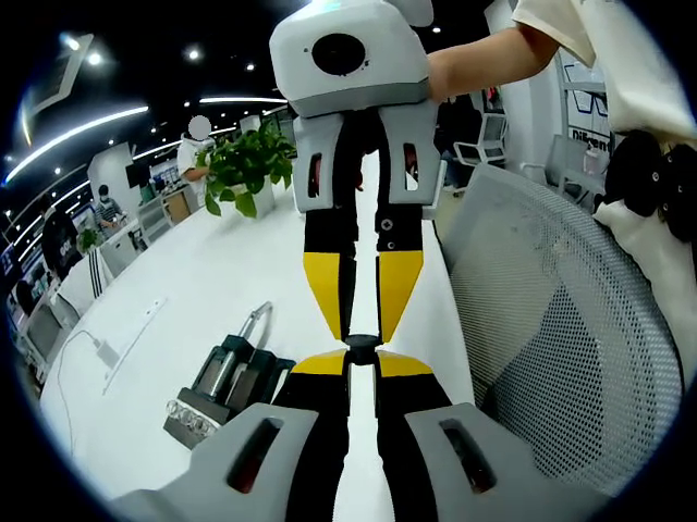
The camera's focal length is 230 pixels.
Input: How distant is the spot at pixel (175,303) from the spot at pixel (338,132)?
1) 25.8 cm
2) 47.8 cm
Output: 2) 47.8 cm
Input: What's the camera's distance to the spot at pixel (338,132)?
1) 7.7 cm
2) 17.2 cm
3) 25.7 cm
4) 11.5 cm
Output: 4) 11.5 cm
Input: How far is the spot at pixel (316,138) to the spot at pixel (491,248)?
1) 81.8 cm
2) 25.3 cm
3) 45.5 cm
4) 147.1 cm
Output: 2) 25.3 cm
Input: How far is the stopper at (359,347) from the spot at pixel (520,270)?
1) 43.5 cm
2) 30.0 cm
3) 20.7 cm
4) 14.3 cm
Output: 3) 20.7 cm
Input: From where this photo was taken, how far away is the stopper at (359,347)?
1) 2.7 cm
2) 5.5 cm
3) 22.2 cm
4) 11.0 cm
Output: 4) 11.0 cm
